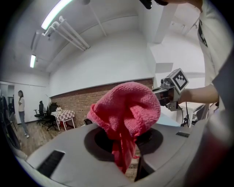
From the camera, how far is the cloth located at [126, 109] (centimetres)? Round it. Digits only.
8

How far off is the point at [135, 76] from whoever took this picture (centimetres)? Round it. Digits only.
109

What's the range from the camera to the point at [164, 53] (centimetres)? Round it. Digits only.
75

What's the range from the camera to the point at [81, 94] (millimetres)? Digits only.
1486

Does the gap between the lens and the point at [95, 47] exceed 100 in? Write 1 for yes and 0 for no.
0

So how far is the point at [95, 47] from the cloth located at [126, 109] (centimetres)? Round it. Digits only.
200

